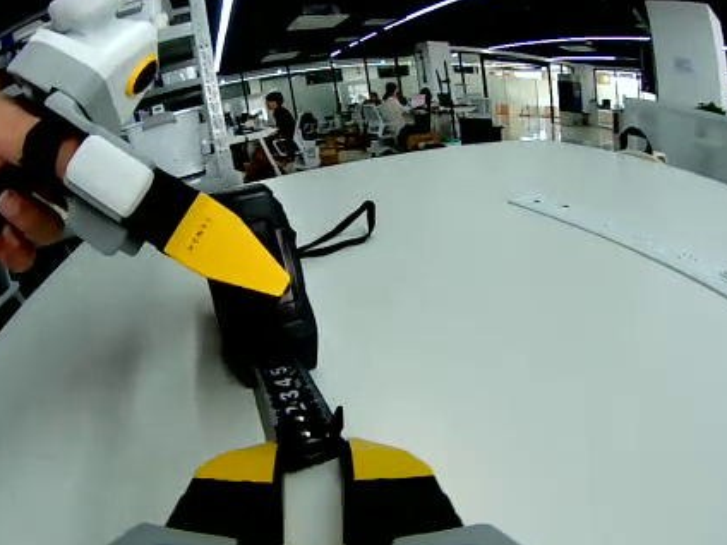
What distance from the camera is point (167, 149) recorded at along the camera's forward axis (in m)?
1.09

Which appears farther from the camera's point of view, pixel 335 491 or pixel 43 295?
pixel 43 295

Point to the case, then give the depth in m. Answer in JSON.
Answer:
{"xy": [263, 297], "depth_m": 0.152}

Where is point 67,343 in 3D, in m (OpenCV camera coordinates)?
(-0.221, 0.055, 0.203)

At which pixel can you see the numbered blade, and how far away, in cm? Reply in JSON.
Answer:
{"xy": [295, 403], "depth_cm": 12.9}

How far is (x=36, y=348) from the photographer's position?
0.639 feet

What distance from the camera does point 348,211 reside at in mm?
407

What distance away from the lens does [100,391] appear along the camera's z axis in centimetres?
15.6

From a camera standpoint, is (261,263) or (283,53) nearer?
(261,263)

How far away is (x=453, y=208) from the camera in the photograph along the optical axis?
15.04 inches

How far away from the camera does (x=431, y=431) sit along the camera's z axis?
5.15 inches

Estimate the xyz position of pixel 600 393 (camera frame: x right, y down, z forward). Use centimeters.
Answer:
(10.8, 5.3, 13.0)

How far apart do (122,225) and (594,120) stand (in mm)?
6626

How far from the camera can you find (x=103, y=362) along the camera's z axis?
18.2 centimetres

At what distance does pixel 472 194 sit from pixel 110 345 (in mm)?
405

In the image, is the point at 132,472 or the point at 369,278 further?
the point at 369,278

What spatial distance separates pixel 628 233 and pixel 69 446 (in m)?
0.44

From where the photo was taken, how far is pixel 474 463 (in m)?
0.11

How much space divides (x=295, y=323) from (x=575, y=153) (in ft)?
2.62
